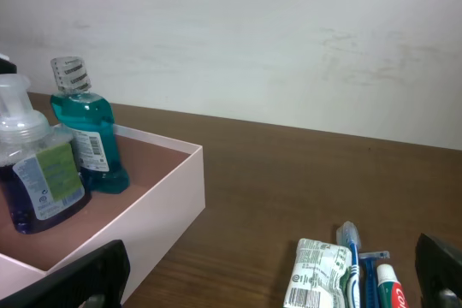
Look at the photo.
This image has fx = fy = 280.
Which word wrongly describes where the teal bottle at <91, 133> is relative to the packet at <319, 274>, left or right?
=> right
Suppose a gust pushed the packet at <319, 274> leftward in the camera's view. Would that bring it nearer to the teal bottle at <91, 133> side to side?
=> yes
